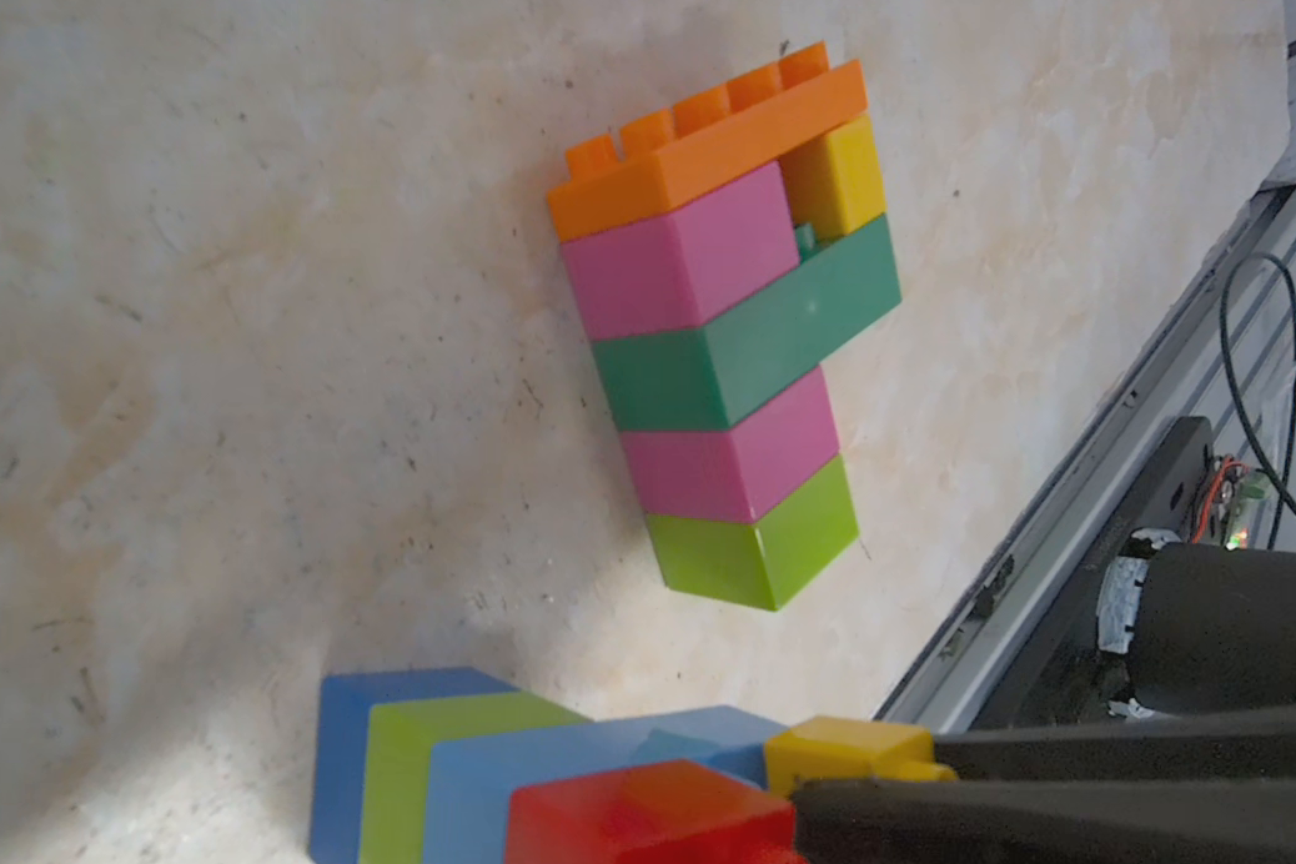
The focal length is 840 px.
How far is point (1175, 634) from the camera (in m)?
0.298
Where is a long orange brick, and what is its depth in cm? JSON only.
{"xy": [788, 101], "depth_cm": 15.1}
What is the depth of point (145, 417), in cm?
12.2
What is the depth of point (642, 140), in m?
0.144
